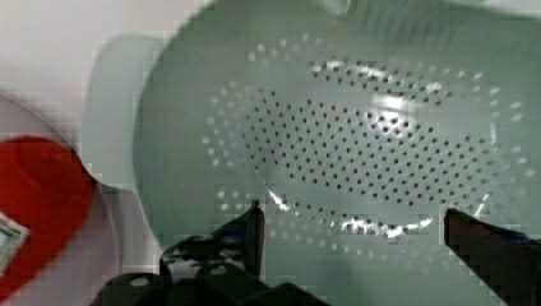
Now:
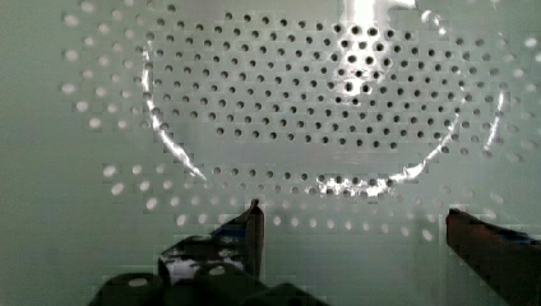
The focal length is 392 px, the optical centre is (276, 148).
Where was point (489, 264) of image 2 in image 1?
on the gripper
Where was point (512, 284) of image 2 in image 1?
on the gripper
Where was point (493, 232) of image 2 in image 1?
on the gripper
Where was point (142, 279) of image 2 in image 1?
on the gripper
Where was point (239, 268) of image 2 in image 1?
on the gripper
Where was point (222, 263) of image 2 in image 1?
on the gripper
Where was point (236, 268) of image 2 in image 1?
on the gripper
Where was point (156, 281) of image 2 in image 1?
on the gripper
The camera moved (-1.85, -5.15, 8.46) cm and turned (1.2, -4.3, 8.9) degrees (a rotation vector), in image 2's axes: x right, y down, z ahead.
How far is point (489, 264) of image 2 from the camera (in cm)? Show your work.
In image 1: it moves with the camera, so can't triangulate
Depth by eye ≈ 14.1 cm
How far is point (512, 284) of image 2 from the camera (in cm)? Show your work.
In image 1: it moves with the camera, so can't triangulate
Depth by eye ≈ 12.6 cm
